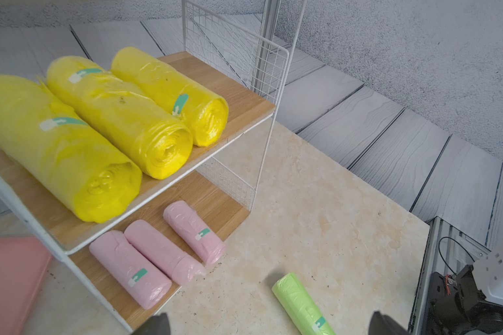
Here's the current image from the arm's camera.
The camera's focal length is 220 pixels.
Q1. Which would a tape measure from the camera show a bigger reading for, the green roll at (302, 310) or the floor yellow roll at (31, 125)?
A1. the green roll

Q2. If this photo were turned upside down, which would then appear lower in it: the floor yellow roll at (31, 125) or the green roll at (302, 310)?
A2. the floor yellow roll

Q3. Imagine a barrier running down the left edge of the frame. Which would be nearer to it sideways, the green roll at (302, 310) or the floor yellow roll at (31, 125)?
A3. the floor yellow roll

Q4. Of the floor yellow roll at (31, 125) and the green roll at (302, 310), is the floor yellow roll at (31, 125) the one that isn't nearer the camera?
A4. no

